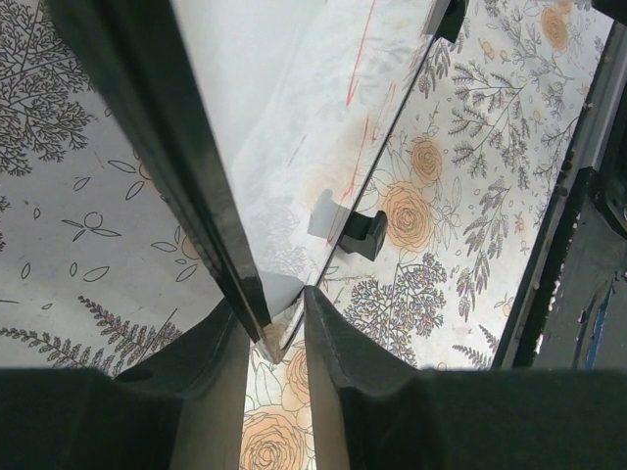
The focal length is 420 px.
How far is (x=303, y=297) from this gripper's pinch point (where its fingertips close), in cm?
1.5

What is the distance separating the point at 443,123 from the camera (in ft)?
0.91

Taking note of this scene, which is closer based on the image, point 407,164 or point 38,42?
point 38,42

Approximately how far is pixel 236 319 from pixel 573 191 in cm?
34.7

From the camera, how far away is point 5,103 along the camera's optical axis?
146 millimetres

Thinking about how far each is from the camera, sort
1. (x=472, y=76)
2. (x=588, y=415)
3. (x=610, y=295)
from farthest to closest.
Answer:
1. (x=610, y=295)
2. (x=472, y=76)
3. (x=588, y=415)

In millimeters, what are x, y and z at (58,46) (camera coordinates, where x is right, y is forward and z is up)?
(-100, 158, 74)

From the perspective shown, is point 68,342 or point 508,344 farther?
point 508,344

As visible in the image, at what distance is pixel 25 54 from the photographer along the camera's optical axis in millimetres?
152

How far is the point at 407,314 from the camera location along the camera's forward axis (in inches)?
9.41

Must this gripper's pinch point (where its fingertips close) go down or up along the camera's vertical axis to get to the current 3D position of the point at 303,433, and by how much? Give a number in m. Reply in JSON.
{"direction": "down", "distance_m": 0.072}

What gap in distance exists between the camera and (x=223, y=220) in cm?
6.8

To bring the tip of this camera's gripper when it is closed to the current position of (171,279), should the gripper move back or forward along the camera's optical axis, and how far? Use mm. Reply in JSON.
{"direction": "forward", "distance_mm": 22}

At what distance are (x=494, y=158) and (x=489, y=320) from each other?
0.11 meters

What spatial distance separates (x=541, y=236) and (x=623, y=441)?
1.075 ft

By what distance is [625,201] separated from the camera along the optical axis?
386mm

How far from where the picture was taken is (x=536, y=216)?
1.059ft

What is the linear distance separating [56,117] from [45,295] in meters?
0.07

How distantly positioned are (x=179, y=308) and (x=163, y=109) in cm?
14.0

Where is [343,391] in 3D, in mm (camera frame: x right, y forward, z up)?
(4, 61, -23)

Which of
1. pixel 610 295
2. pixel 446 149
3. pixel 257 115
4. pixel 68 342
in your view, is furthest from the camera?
pixel 610 295

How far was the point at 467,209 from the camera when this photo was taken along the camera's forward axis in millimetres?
280

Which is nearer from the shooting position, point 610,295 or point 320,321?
point 320,321

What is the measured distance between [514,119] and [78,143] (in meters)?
0.30

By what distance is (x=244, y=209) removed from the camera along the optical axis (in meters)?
0.08

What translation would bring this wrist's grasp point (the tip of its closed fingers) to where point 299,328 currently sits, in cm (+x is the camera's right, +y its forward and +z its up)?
(0.5, 5.3, -2.5)

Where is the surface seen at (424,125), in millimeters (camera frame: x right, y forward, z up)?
(69, 268, 68)
